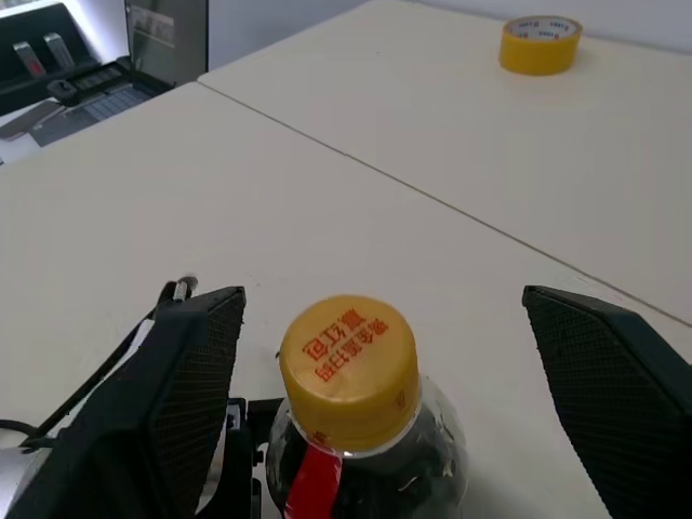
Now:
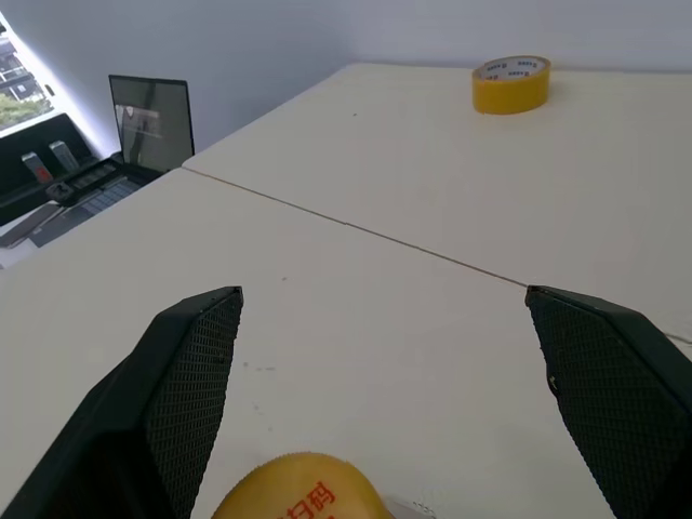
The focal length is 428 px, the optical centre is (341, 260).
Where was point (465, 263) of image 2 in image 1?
[467, 213]
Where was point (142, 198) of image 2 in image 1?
[154, 108]
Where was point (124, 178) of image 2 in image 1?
[130, 86]
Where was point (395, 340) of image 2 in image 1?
[393, 273]
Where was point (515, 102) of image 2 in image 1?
[539, 63]
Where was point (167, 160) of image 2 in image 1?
[174, 71]
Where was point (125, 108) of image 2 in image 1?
[140, 10]
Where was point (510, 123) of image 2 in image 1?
[531, 85]
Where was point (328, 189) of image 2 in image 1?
[343, 125]
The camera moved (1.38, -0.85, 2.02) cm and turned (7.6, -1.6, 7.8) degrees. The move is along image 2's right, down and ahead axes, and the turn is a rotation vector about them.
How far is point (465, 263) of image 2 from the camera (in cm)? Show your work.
Same point in image 1: (467, 213)
Lens distortion: small
Corrected for the turn = (467, 213) rotated by (-7.6, 1.6, -7.8) degrees = (475, 252)
Parallax in y = 252 - 263 = -11 px
Pixels from centre = 252 - 260 = -8 px
Depth = (focal length * move down - pixels from centre * move ahead) / parallax = (428 * (-0.85) - (-8) * 2.02) / (-11) = (-363.8 - (-16.16)) / (-11) = -347.64 / (-11) = 31.6 cm
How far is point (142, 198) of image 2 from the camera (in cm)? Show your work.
Same point in image 1: (154, 108)
Lens distortion: small
Corrected for the turn = (154, 108) rotated by (-7.6, 1.6, -7.8) degrees = (160, 195)
Parallax in x = 160 - 142 = 18 px
Pixels from centre = 160 - 341 = -181 px
Depth = (focal length * move right - pixels from centre * move ahead) / parallax = (428 * 1.38 - (-181) * 2.02) / 18 = (590.64 - (-365.62)) / 18 = 956.26 / 18 = 53.1 cm
